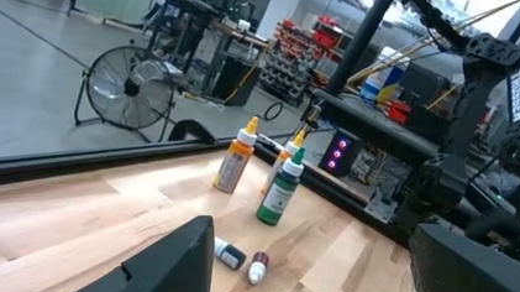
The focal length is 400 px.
Operator: What's the vertical direction in the image for the gripper to approach the white cap at pixel column 256, row 267? Answer in JSON.
Robot: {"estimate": "down"}
Operator: Along the image's horizontal axis, which side of the white cap at pixel column 256, row 267 do the jaws fall on? Answer in JSON.
Robot: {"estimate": "right"}
